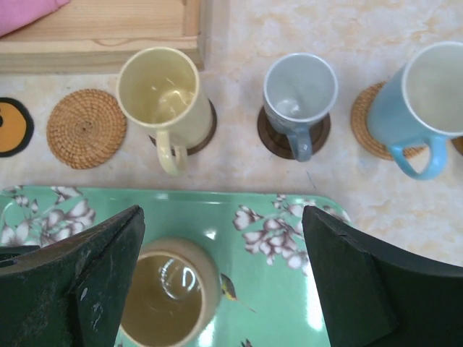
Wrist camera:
The tan cup at <161, 97> has a width of 6.6 cm.
The estimate for the length of the tan cup at <161, 97> is 11.7 cm.
As the crow flies, the tan cup at <161, 97> to the rough woven coaster at <360, 108> is 24.5 cm.
